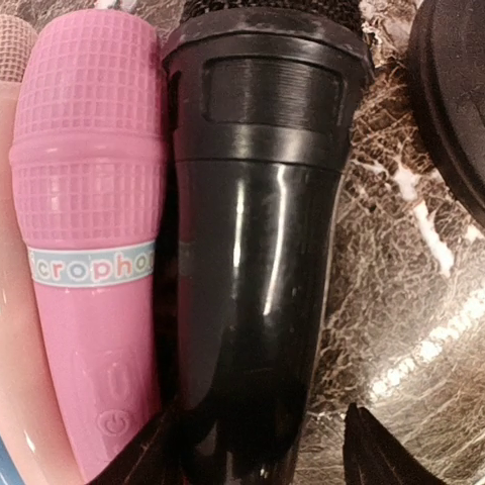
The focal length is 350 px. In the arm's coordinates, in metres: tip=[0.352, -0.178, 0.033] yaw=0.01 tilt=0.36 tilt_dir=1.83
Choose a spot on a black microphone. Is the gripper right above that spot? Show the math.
Black microphone: pixel (269, 76)
Spot straight below the gripper: (261, 427)
Error right in the picture ≈ 0.005 m
Error up in the picture ≈ 0.087 m
Picture right, in the arm's axes = (cos(yaw), sin(yaw)) = (cos(0.01), sin(0.01)) = (1.000, 0.010)
Picture up, in the arm's axes = (-sin(yaw), cos(yaw)) = (-0.010, 1.000)
Move = error right × picture right + error up × picture up = 0.005 × (1.000, 0.010) + 0.087 × (-0.010, 1.000) = (0.004, 0.087) m
Goal = tip + move = (0.352, -0.178) + (0.004, 0.087) = (0.356, -0.091) m
Length of the move = √(0.004² + 0.087²) = 0.087 m
Lined up (within 0.02 m)? 0.087 ≥ 0.02, so no
